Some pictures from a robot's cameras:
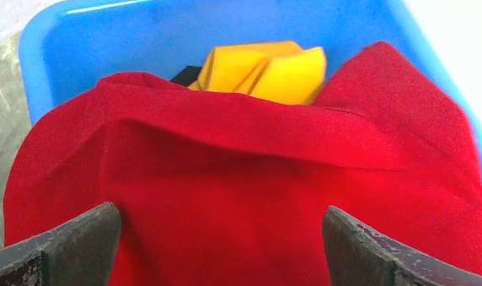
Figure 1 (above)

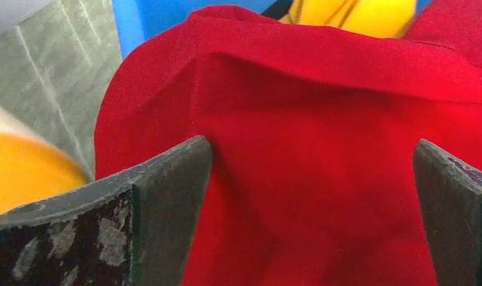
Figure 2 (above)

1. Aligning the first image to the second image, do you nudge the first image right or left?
right
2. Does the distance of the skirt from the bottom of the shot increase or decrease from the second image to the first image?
decrease
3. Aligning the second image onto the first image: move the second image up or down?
down
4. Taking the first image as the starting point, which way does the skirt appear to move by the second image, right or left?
right
